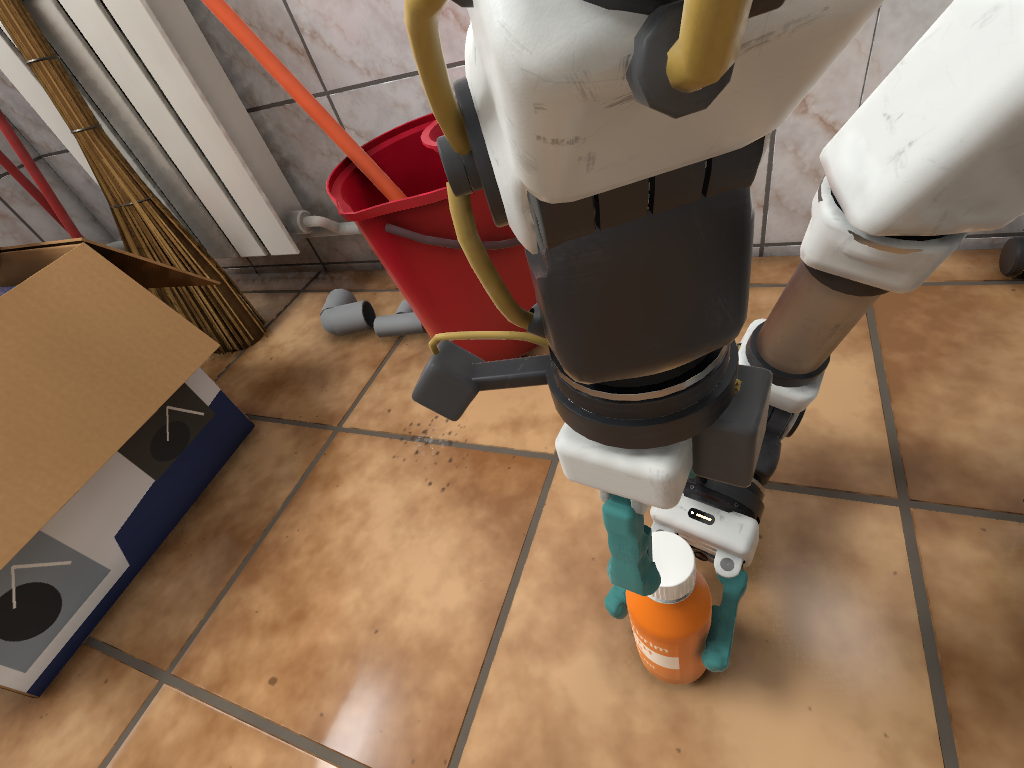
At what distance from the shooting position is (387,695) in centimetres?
44.1

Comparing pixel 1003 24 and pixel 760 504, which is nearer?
pixel 1003 24

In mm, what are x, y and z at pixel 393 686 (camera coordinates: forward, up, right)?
(445, -268, -105)

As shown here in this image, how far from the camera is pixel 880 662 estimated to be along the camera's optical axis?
37.0 cm

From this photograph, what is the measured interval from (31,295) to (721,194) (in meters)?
0.651

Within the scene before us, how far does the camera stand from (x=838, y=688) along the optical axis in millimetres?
366

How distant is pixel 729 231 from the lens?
12.5 centimetres

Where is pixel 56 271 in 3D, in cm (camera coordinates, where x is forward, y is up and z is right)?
(51.9, 11.6, -47.1)

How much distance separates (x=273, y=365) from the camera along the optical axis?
0.866 metres

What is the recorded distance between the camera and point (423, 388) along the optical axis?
0.702ft

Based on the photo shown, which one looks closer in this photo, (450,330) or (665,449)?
(665,449)

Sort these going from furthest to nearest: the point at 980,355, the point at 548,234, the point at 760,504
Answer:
the point at 980,355 > the point at 760,504 > the point at 548,234

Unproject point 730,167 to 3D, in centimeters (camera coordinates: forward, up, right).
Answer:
(11.2, 4.8, 4.9)

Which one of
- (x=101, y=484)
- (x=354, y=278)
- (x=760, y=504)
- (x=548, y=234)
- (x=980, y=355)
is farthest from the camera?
(x=354, y=278)

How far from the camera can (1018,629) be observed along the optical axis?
0.363 meters

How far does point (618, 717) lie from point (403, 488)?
329 millimetres

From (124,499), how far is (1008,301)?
1047 mm

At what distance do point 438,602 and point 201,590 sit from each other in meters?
0.294

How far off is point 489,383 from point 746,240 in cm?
11.4

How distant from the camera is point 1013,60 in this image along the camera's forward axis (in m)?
0.170

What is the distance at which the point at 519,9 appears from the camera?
0.063 meters

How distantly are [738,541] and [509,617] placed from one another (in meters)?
0.221

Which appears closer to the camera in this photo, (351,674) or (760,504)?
(760,504)
